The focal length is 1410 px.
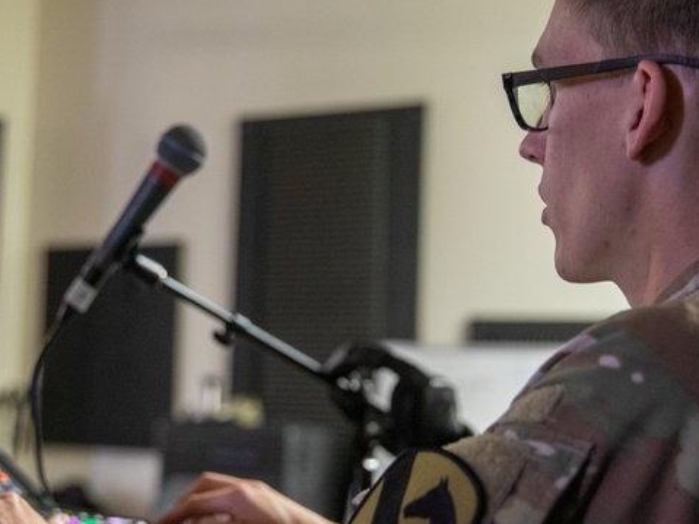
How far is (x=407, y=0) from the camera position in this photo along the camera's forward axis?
19.5 feet

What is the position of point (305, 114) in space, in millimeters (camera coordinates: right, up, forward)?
(-192, 642, 6156)

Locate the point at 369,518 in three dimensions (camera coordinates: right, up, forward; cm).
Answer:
(1, -16, 87)

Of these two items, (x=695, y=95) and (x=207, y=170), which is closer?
(x=695, y=95)

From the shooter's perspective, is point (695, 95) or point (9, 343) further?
point (9, 343)

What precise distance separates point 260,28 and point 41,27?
53.6 inches

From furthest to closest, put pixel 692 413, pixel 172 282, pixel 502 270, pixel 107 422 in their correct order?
pixel 107 422 > pixel 502 270 > pixel 172 282 > pixel 692 413

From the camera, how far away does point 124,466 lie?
21.5ft

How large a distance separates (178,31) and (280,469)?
2.44 m

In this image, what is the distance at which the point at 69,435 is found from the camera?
6.69 m

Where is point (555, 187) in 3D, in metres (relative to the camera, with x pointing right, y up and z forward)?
(0.16, 0.06, 1.11)

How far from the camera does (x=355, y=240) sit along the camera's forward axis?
5.95 metres

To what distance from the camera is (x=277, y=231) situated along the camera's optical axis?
6.17m

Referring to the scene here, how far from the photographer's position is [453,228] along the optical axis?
5749mm

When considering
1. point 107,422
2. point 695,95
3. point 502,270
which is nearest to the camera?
point 695,95

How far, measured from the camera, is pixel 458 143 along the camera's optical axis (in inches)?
227

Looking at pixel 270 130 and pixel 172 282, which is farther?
pixel 270 130

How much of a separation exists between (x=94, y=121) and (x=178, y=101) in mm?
531

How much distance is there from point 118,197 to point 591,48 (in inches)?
227

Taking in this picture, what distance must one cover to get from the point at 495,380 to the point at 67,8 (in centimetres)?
480

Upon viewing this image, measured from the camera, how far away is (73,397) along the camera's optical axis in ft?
22.0

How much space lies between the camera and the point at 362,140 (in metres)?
5.97

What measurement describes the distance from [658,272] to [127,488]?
18.7ft
